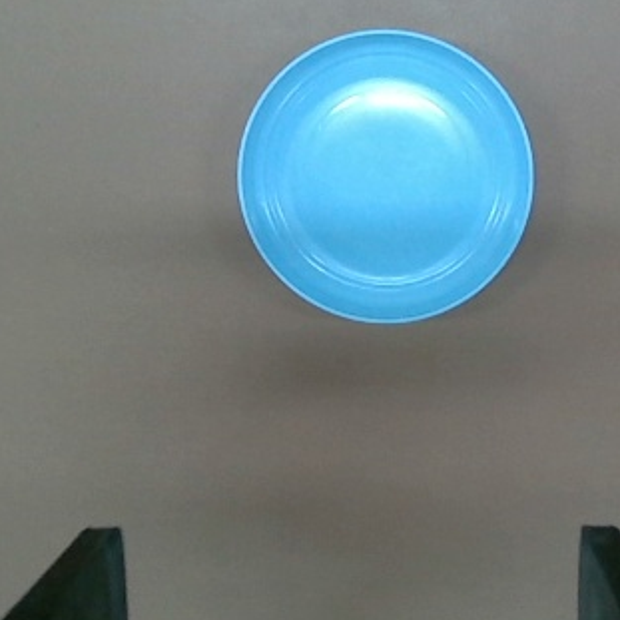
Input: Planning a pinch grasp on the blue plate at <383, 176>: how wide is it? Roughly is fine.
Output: I'd say 199 mm.
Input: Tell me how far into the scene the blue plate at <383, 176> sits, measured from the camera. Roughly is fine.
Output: It's roughly 538 mm from the lens.
